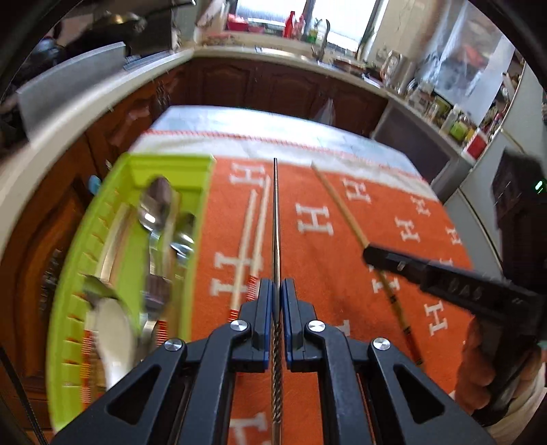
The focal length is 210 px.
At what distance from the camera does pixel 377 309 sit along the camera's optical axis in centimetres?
19.9

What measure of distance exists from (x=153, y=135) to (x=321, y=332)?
1.273 ft

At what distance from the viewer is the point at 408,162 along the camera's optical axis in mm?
491

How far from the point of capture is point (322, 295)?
0.198 metres

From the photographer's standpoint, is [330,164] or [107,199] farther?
[330,164]

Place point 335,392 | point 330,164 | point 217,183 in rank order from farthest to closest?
1. point 330,164
2. point 217,183
3. point 335,392

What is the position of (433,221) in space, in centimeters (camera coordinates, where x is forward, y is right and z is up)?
(33.5, 32.8, 2.1)

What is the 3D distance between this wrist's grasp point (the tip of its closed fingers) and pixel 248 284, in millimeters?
65

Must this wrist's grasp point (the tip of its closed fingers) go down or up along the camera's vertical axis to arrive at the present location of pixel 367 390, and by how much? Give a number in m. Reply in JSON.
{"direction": "down", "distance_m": 0.022}

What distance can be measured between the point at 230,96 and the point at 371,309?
3.621 ft

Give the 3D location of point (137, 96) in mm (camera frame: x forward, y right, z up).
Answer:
(380, -353, 355)

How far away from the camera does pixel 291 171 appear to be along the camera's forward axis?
0.307 meters

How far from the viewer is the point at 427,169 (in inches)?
28.17

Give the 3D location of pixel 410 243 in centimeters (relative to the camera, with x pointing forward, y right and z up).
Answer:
(27.6, 21.4, -1.8)

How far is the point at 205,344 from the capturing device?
70 millimetres

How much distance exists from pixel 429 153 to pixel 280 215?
0.880m

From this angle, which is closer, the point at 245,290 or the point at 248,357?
the point at 248,357

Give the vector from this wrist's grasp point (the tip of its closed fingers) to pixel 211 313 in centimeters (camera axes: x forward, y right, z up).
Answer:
(3.5, -5.2, -3.5)

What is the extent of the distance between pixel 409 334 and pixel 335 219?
0.174m

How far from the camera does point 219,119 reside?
1.250ft

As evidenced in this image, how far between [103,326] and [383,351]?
0.188 meters

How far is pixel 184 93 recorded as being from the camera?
2.534ft

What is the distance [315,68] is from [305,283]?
1080 millimetres

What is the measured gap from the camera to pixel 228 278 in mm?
189

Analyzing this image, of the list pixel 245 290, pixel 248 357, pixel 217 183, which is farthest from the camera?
pixel 217 183

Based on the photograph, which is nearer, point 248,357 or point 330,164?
point 248,357

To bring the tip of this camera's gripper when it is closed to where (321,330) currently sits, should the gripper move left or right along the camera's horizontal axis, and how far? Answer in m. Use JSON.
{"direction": "right", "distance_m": 0.020}
